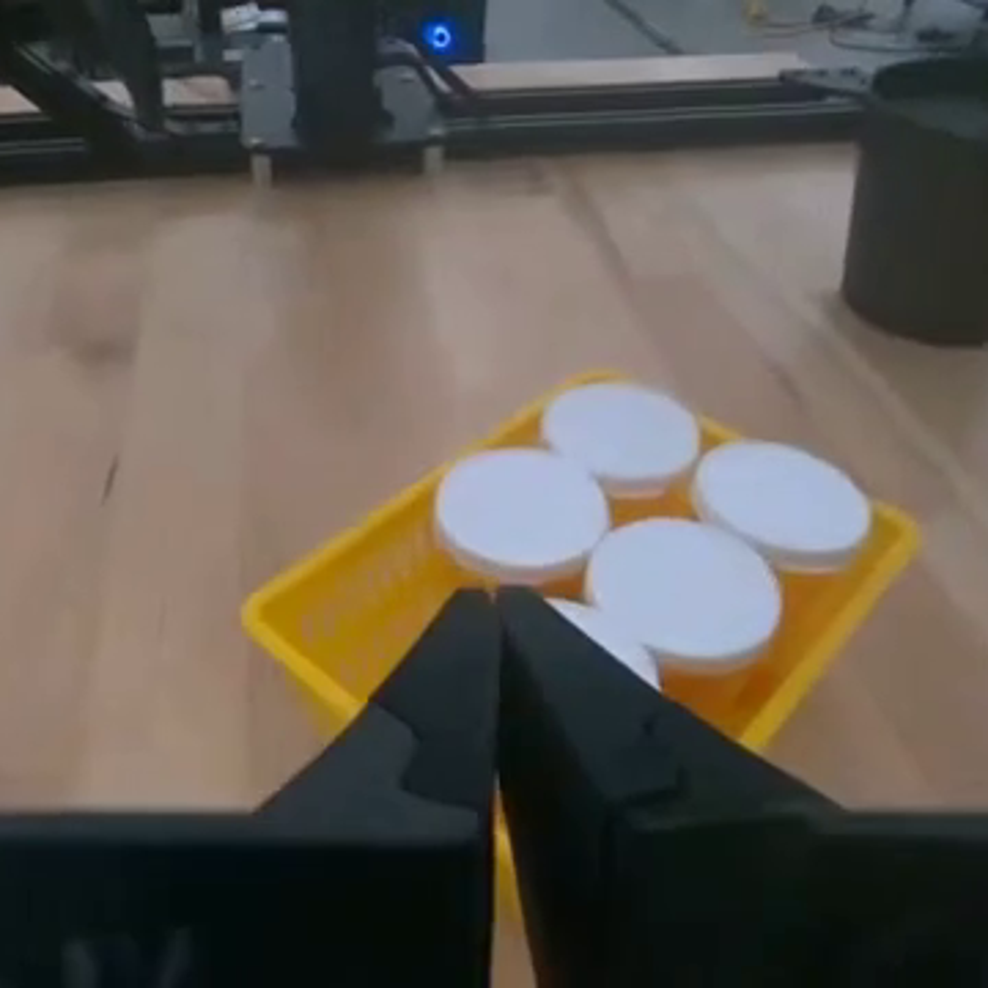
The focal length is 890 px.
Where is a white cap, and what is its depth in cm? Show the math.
Location: (769, 489)
Endpoints: (705, 453), (856, 548)
Apparent span = √((856 − 705)² + (548 − 453)²) = 178 px
Real span ≈ 4.7 cm
Depth = focal length × real span / apparent span = 890 × 4.7 / 178 = 23.5 cm
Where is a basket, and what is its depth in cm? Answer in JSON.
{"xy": [341, 613], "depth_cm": 24.6}
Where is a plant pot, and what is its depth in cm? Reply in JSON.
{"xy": [981, 207], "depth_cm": 36.3}
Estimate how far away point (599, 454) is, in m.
0.25
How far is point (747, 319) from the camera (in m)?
0.44
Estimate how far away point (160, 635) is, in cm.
29.1
